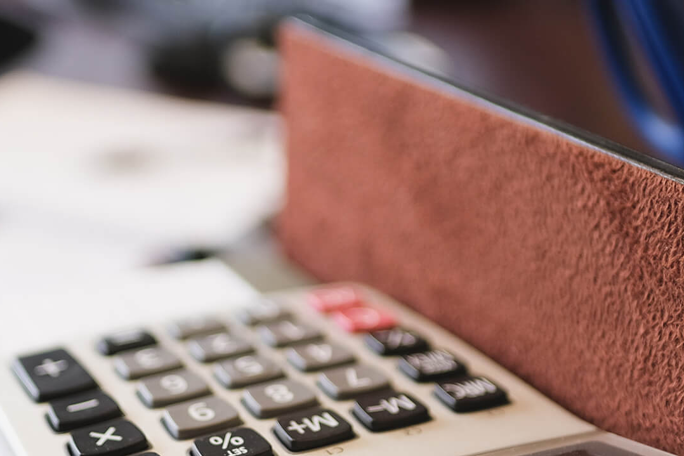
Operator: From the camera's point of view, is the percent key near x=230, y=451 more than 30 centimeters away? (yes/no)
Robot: No.
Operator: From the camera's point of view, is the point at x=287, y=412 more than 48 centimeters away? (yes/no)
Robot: No.
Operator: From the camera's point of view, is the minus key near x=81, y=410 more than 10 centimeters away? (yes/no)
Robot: Yes.
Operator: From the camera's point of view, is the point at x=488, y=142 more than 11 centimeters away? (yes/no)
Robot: Yes.
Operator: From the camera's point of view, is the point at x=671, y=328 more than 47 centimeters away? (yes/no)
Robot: No.
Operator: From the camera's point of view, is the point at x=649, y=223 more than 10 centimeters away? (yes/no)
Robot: Yes.
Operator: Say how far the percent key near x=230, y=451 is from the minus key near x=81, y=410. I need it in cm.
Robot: 2.9 centimeters.
